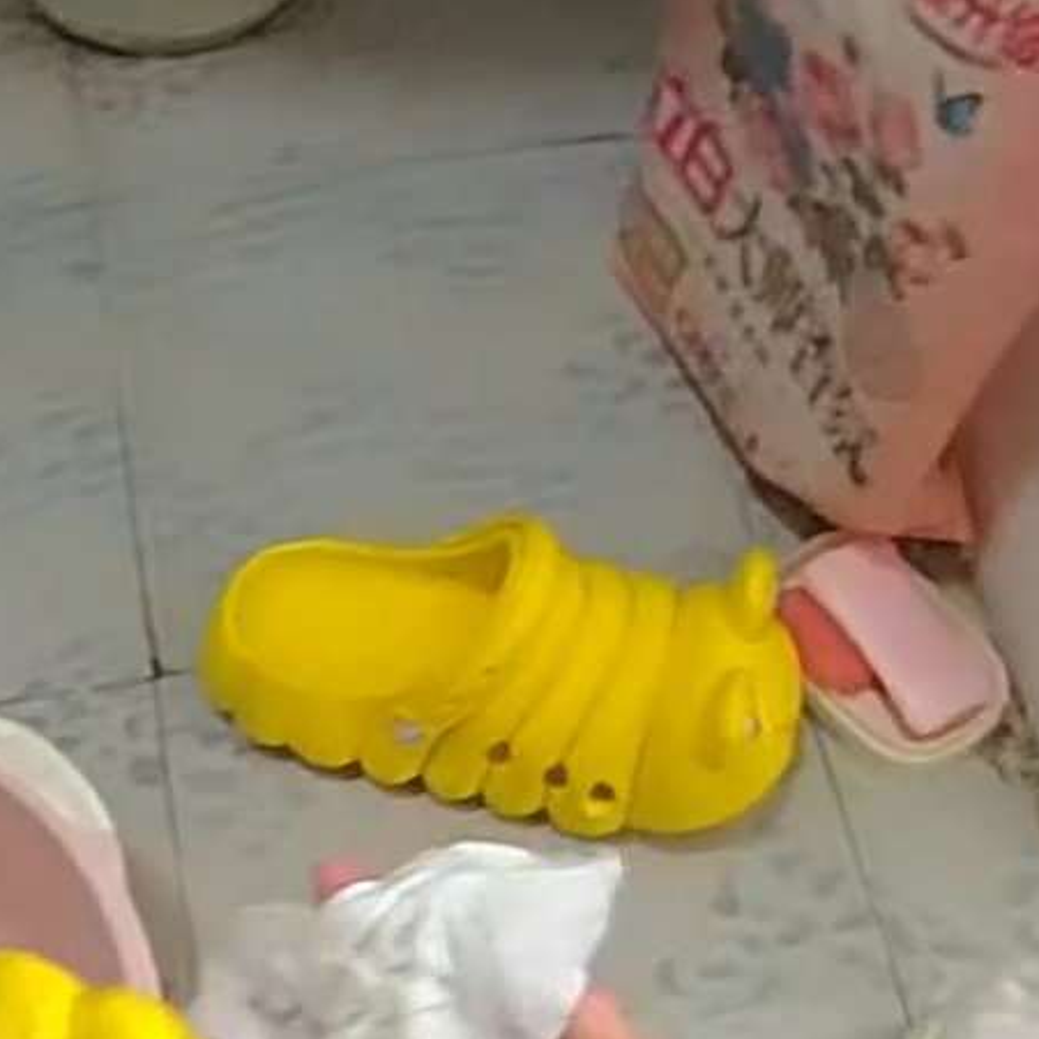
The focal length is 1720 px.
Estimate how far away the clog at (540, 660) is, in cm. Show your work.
Edges: (205, 623), (803, 718)
Physical span ≈ 26.9 cm
Apparent span = √((803 - 205)² + (718 - 623)²) = 605 px
Depth = focal length · physical span / apparent span = 1720 · 26.9 / 605 = 76.5 cm
